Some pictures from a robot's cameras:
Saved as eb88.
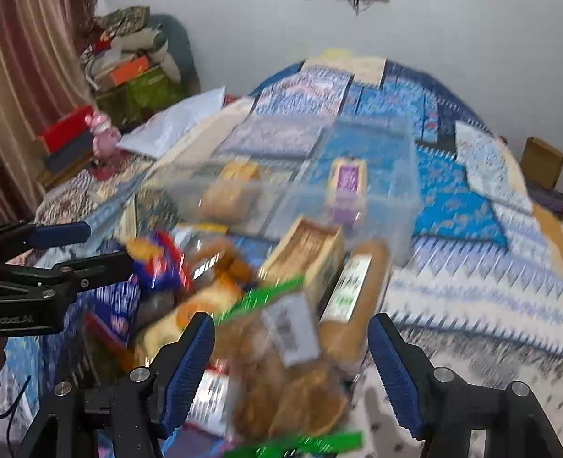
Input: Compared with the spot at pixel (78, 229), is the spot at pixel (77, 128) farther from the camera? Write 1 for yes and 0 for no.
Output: 1
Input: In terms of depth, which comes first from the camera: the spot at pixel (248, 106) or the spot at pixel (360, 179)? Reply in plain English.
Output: Going with the spot at pixel (360, 179).
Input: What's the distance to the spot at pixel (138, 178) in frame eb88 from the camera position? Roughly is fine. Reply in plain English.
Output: Approximately 54 cm.
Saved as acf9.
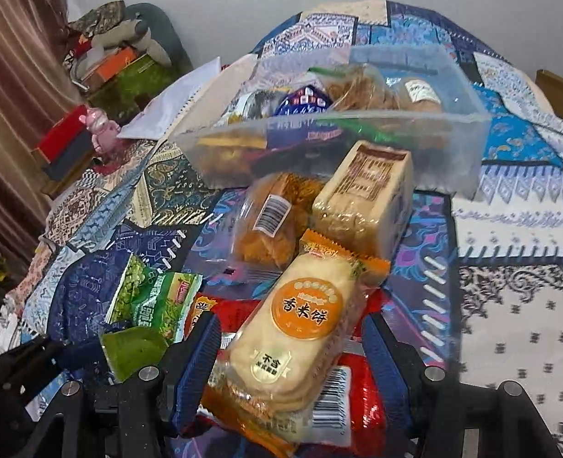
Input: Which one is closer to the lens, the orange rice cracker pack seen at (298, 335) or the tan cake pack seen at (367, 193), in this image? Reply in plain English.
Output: The orange rice cracker pack is closer.
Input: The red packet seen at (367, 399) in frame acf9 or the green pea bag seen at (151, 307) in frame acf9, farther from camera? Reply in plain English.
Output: The green pea bag, by depth.
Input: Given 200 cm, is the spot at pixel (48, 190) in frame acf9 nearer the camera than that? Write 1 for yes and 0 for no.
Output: 1
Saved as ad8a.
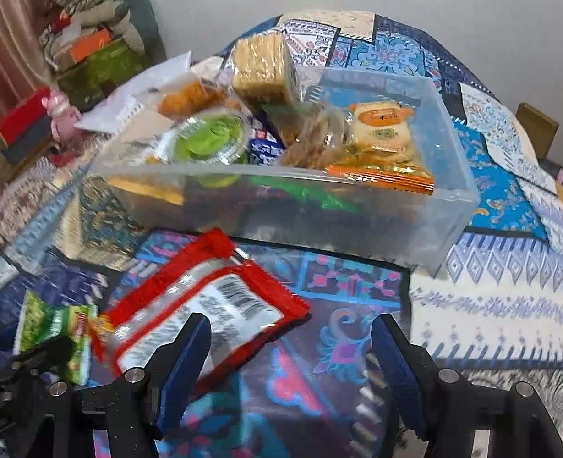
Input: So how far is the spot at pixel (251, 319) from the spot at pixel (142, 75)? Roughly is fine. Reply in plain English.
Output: Looks like 100 cm.
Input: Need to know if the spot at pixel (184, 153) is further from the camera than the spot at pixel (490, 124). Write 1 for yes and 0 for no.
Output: 0
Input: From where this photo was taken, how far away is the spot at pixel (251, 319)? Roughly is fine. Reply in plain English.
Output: It's 15 cm away.
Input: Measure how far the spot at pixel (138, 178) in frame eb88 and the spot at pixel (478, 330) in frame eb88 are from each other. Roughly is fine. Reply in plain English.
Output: 61 cm
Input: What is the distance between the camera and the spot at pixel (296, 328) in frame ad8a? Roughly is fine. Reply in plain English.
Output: Roughly 15 cm.
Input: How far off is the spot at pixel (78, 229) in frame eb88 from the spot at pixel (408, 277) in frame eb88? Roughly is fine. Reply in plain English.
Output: Estimated: 29 cm.
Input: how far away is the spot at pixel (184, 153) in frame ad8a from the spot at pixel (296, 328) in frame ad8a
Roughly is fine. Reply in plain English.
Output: Roughly 13 cm.
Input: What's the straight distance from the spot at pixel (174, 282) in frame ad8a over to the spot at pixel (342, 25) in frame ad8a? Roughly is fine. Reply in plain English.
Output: Looks like 54 cm.
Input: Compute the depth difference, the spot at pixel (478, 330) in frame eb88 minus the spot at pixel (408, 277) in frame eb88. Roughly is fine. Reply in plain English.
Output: -7 cm, approximately.
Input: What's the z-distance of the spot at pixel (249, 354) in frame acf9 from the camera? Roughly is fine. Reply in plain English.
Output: Approximately 10 cm.
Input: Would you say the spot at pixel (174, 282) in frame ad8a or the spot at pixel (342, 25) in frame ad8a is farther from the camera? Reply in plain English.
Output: I'd go with the spot at pixel (342, 25) in frame ad8a.
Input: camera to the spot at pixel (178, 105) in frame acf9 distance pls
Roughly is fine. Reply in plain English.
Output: About 85 cm.
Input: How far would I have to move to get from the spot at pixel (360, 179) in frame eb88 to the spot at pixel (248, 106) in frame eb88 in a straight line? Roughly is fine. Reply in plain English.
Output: The distance is about 35 cm.
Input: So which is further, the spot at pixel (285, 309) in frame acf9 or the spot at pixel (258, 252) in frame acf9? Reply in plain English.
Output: The spot at pixel (258, 252) in frame acf9 is farther.
